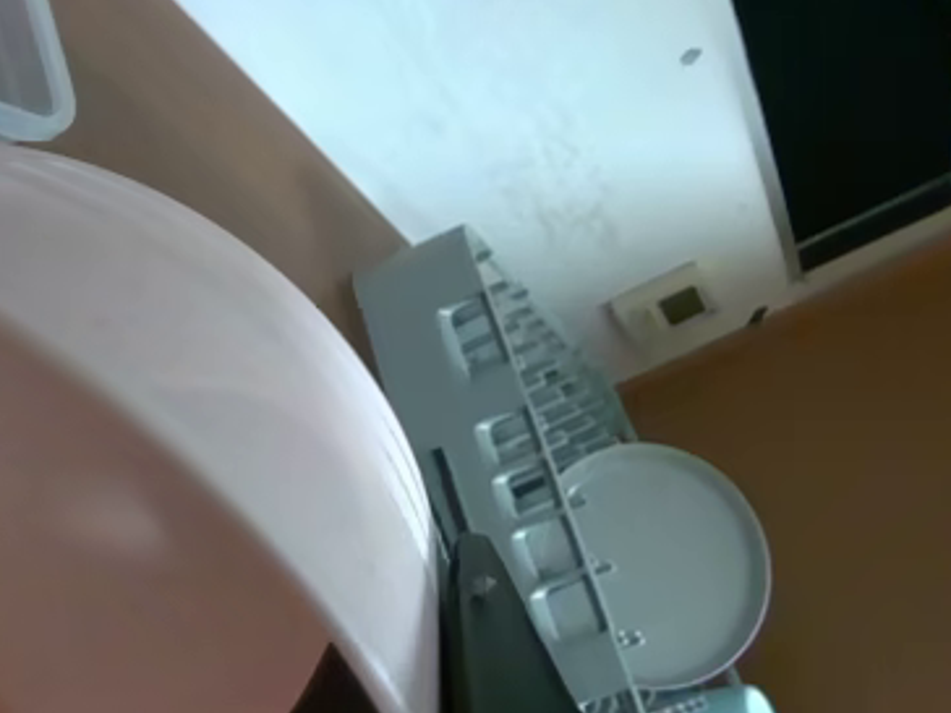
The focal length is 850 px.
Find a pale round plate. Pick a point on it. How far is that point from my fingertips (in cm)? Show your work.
Where the fingertips would meet: pixel (435, 579), depth ≈ 9.5 cm
Pale round plate: pixel (664, 515), depth ≈ 69.5 cm
Forward = object depth − fingertip depth = 69.5 − 9.5 = 60.0 cm
Right of the fingertips ≈ 18.2 cm
Down from the fingertips ≈ 16.0 cm
Total distance = √(forward² + right² + down²) = √(60.0² + 18.2² + 16.0²) = 64.7 cm
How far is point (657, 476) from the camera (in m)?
0.708
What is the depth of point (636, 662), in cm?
65.6
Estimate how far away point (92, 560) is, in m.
0.119
